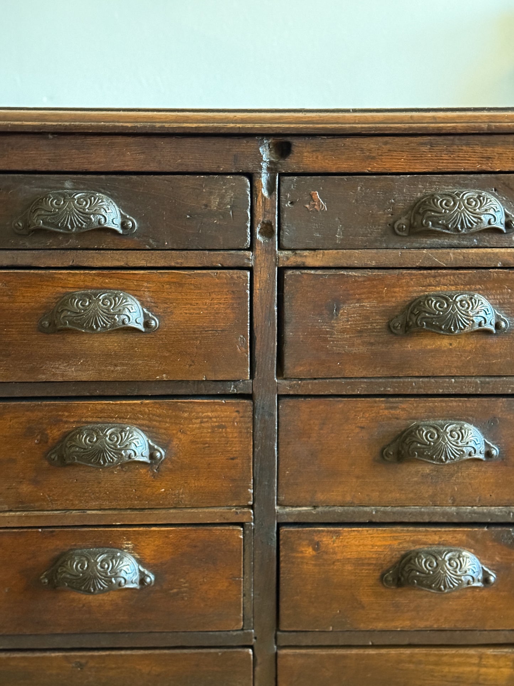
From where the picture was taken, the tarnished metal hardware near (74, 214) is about 58.6 centimetres away.
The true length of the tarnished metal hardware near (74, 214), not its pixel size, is 9.9 centimetres.
